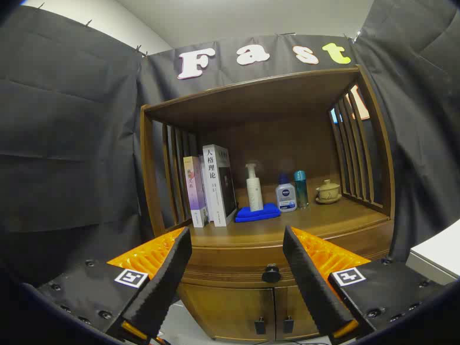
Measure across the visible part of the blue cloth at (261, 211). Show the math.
Actual size ~ 14.0 cm
Opposite edges: (235, 216), (278, 209)
Apparent size = sqrt((278 - 235)**2 + (216 - 209)**2) = 44 px
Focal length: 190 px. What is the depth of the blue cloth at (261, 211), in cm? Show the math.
Distance from the camera = focal length * actual size / apparent size = 190 * 14.0 / 44 = 60.5 cm
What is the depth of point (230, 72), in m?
1.236
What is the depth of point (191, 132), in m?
0.754
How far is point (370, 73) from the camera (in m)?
1.069
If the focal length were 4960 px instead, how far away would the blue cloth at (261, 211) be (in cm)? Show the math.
Distance from the camera = focal length * actual size / apparent size = 4960 * 14.0 / 44 = 1578.2 cm
